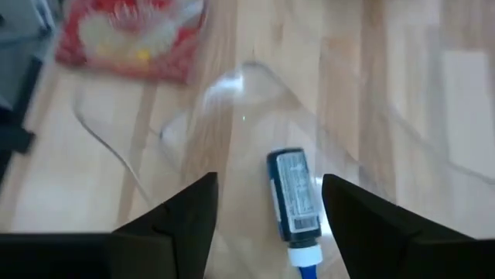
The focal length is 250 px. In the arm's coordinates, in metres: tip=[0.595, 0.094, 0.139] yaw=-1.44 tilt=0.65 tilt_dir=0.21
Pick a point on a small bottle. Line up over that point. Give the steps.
Small bottle: pixel (294, 197)
Going straight down, the gripper lands at: (268, 202)
Offset right in the picture ≈ 0.020 m
Offset up in the picture ≈ 0.001 m
Picture right, in the arm's axes = (cos(yaw), sin(yaw)) = (cos(-1.44), sin(-1.44)) = (0.130, -0.991)
Picture up, in the arm's axes = (-sin(yaw), cos(yaw)) = (0.991, 0.130)
Move = offset right · picture right + offset up · picture up = 0.020 · (0.130, -0.991) + 0.001 · (0.991, 0.130) = (0.004, -0.020) m
Goal = tip + move = (0.595, 0.094) + (0.004, -0.020) = (0.599, 0.074) m
Length of the move = √(0.004² + (-0.020)²) = 0.02040 m
Lined up to begin with (within 0.02 m)? 0.02040 ≥ 0.02, so no
